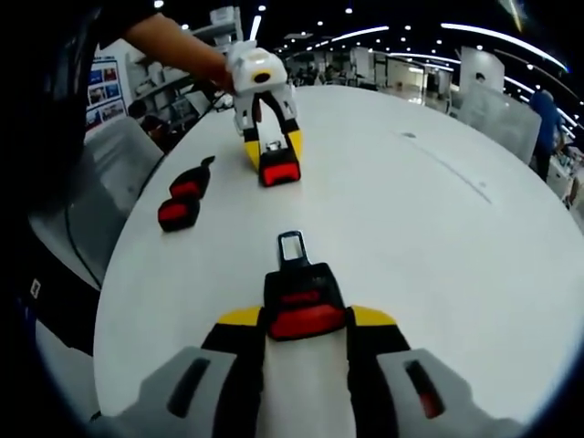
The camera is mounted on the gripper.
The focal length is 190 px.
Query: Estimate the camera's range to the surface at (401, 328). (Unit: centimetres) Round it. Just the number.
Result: 11
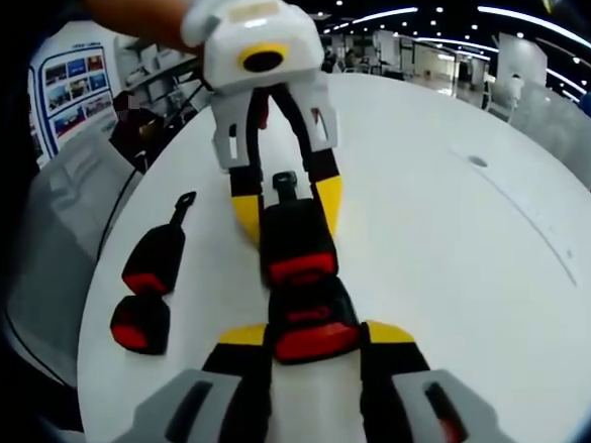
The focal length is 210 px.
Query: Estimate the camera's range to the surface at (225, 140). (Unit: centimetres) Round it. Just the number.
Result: 15
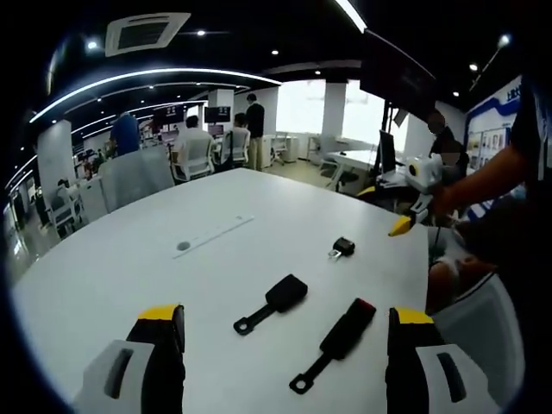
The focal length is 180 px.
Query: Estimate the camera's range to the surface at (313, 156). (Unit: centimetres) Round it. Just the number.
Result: 482
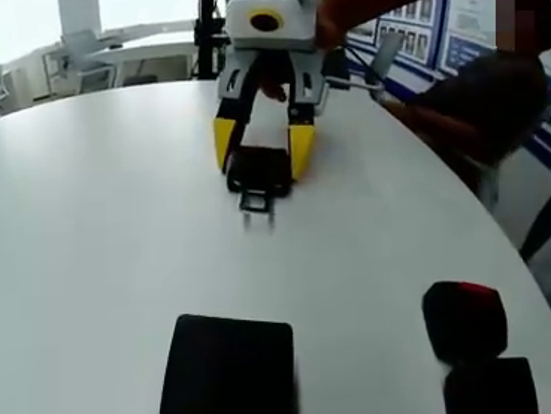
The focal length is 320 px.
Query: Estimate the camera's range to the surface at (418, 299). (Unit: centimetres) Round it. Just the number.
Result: 18
